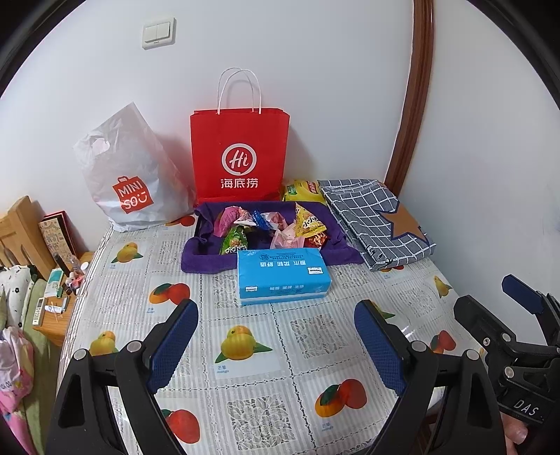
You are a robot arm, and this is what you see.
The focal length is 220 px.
In image coordinates, is the grey checked cloth located at <354, 201> located right or left of the white plastic bag located at <131, 177>?
=> Right
Would carrying the blue tissue pack to the grey checked cloth located at <354, 201> move it farther from the camera or closer to the camera?
=> Farther
If the yellow snack bag located at <298, 190> stays put, which way does the purple cloth-lined tray located at <201, 251> go to reach it, right or left?
=> Right
Going by the photo, to move the red paper bag located at <238, 146> to where the grey checked cloth located at <354, 201> is, would you go right or left?
=> Right
To get to the blue tissue pack in this view, which way must the purple cloth-lined tray located at <201, 251> slide, left or right?
=> Right
Against the white plastic bag located at <131, 177>, is the blue tissue pack down or up in the picture?
=> Down
To get to the purple cloth-lined tray located at <201, 251>, does the white plastic bag located at <131, 177> need to travel up or down in the frame?
=> Down
